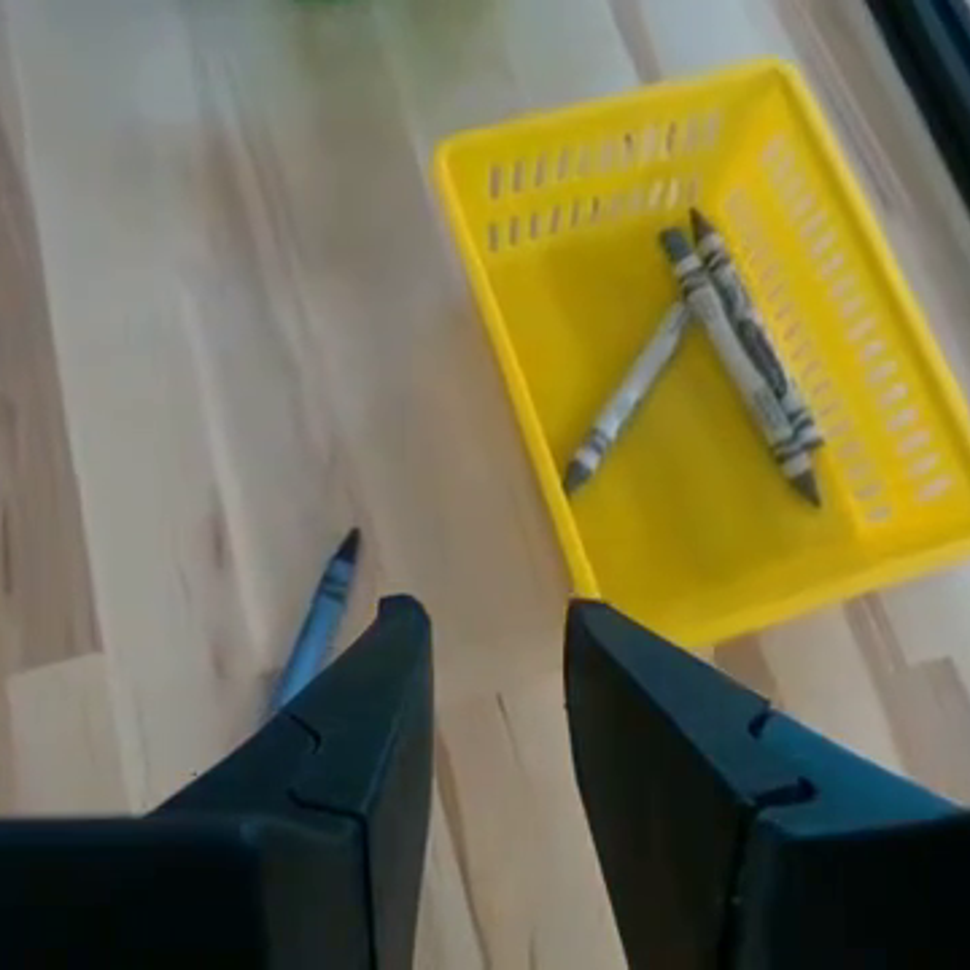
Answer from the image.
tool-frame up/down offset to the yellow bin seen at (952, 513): down 33 mm
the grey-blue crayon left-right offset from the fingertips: left 45 mm
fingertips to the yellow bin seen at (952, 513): 178 mm
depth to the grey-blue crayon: 262 mm
